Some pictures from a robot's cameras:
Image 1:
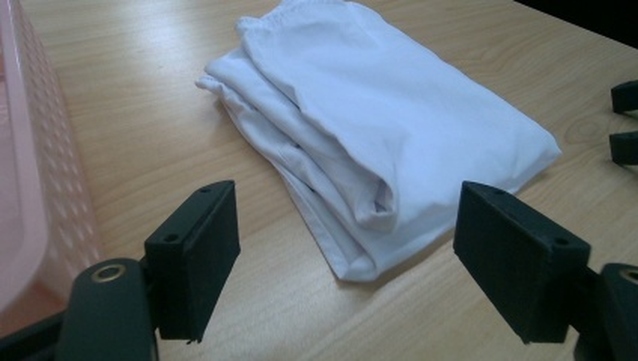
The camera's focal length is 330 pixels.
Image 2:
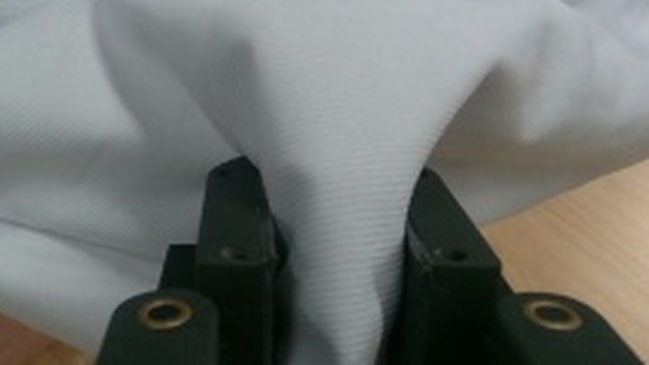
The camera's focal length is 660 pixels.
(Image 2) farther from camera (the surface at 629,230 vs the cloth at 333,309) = the surface at 629,230
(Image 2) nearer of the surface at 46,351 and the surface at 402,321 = the surface at 402,321
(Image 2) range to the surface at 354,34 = 9.2 cm
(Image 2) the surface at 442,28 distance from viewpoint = 9.7 cm
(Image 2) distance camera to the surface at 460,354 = 7.7 cm
